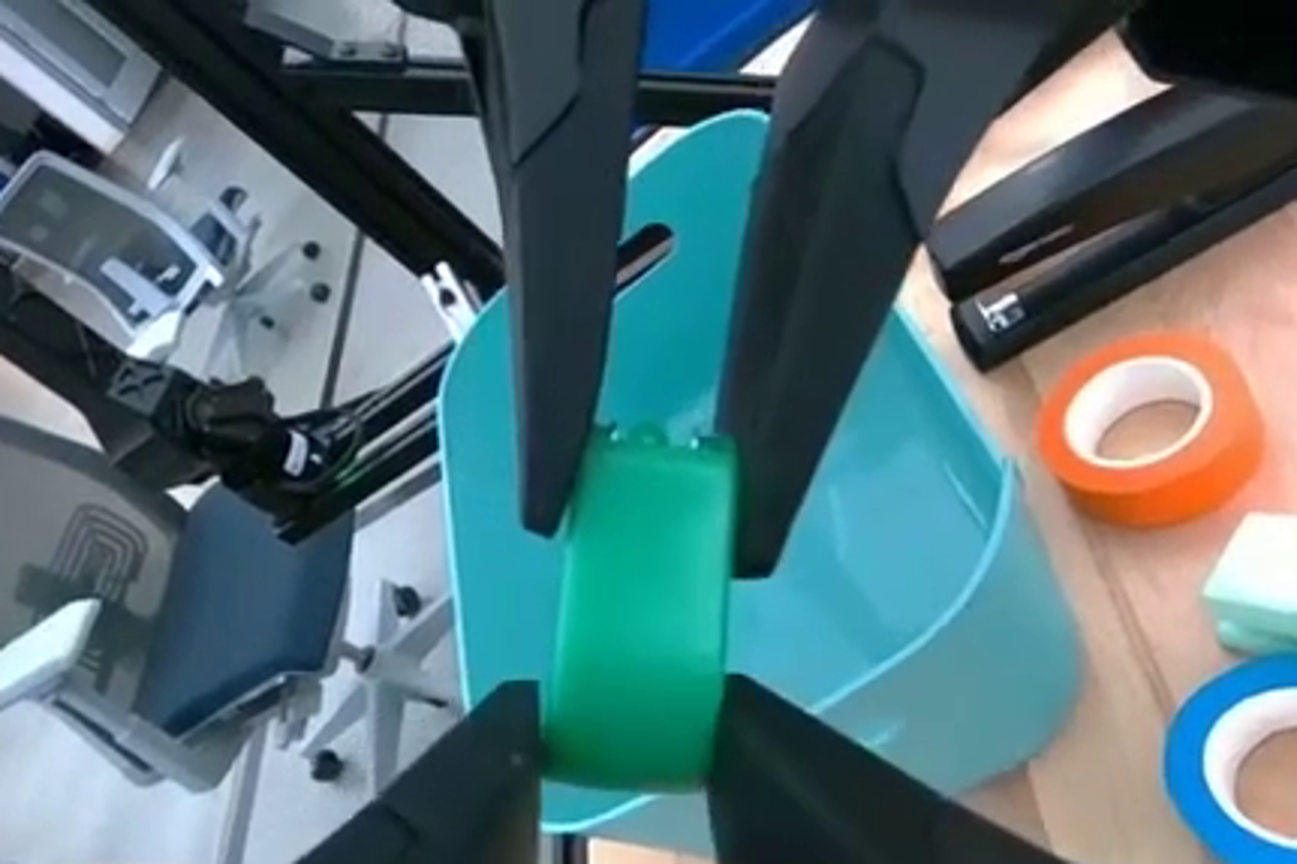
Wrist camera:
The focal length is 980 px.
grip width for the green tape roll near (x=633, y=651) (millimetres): 16
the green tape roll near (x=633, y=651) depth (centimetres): 10
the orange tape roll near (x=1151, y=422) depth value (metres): 0.34
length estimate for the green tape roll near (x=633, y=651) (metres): 0.04
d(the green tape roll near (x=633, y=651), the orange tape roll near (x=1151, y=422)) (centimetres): 32
